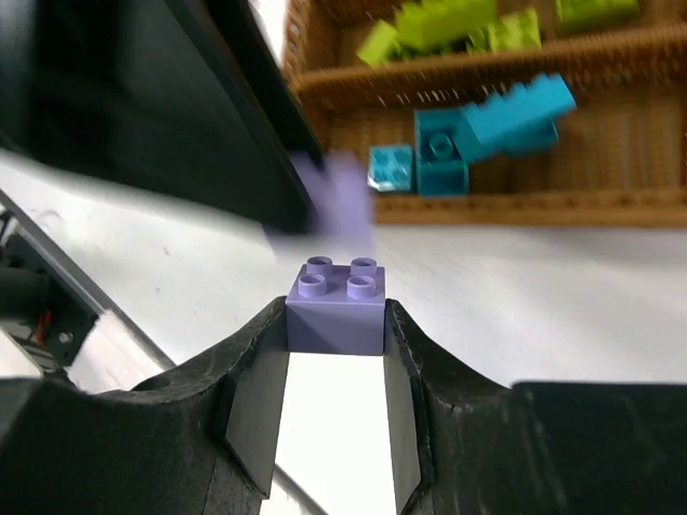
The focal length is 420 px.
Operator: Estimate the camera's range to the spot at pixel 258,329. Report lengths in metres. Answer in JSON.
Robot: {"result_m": 0.109}
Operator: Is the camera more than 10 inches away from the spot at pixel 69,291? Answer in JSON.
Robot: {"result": true}
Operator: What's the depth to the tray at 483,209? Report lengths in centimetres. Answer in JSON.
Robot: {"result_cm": 25.1}
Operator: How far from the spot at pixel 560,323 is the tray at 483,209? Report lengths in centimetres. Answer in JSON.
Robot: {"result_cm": 10.2}
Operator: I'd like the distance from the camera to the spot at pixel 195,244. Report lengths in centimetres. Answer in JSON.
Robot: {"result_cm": 42.1}
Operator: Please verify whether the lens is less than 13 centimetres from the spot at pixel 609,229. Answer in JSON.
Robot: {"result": false}
